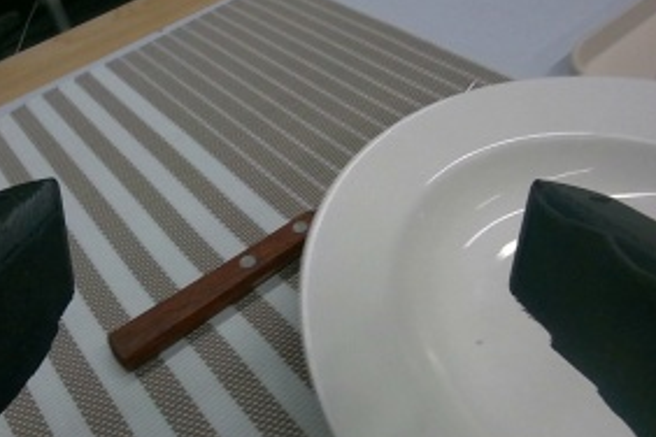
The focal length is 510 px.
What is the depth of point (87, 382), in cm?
18.7
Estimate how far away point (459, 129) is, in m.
0.21
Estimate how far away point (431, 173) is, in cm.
19.7
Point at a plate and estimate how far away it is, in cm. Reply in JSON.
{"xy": [468, 419], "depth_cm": 15.4}
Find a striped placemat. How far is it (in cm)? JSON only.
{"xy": [198, 135], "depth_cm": 27.3}
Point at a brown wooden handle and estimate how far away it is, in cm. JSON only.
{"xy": [164, 324], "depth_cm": 18.8}
